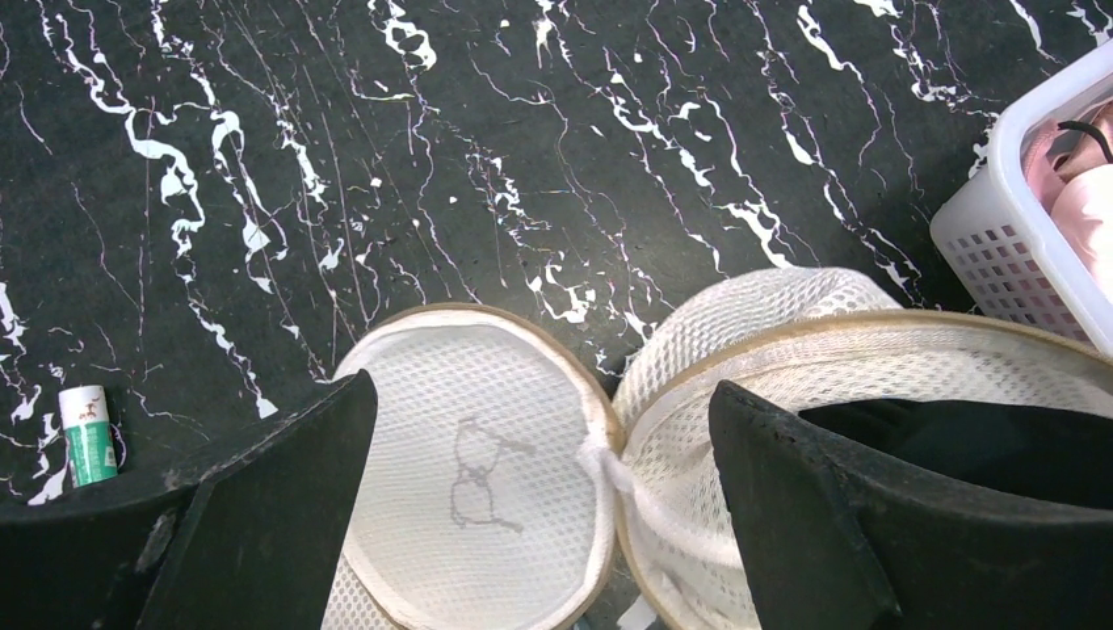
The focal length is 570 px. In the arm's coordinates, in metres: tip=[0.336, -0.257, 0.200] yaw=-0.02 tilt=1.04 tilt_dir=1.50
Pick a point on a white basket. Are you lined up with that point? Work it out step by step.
White basket: at (1009, 256)
Spot straight below the gripper: (520, 404)
Offset right in the image ≈ 0.255 m
Offset up in the image ≈ 0.076 m
Image right, in the arm's axes = (cos(yaw), sin(yaw)) = (cos(-0.02), sin(-0.02)) = (1.000, -0.020)
Image up, in the arm's axes = (-sin(yaw), cos(yaw)) = (0.020, 1.000)
Move = offset right × image right + offset up × image up = 0.255 × (1.000, -0.020) + 0.076 × (0.020, 1.000) = (0.257, 0.071) m
Goal = tip + move = (0.336, -0.257) + (0.257, 0.071) = (0.593, -0.186) m
Length of the move = √(0.257² + 0.071²) = 0.267 m
Lined up (within 0.02 m)? 0.267 ≥ 0.02, so no
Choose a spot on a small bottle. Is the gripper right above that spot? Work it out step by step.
Small bottle: at (83, 406)
Spot straight below the gripper: (520, 404)
Offset right in the image ≈ -0.240 m
Offset up in the image ≈ -0.002 m
Image right, in the arm's axes = (cos(yaw), sin(yaw)) = (cos(-0.02), sin(-0.02)) = (1.000, -0.020)
Image up, in the arm's axes = (-sin(yaw), cos(yaw)) = (0.020, 1.000)
Move = offset right × image right + offset up × image up = -0.240 × (1.000, -0.020) + (-0.002) × (0.020, 1.000) = (-0.240, 0.003) m
Goal = tip + move = (0.336, -0.257) + (-0.240, 0.003) = (0.096, -0.254) m
Length of the move = √((-0.240)² + 0.003²) = 0.240 m
Lined up (within 0.02 m)? 0.240 ≥ 0.02, so no
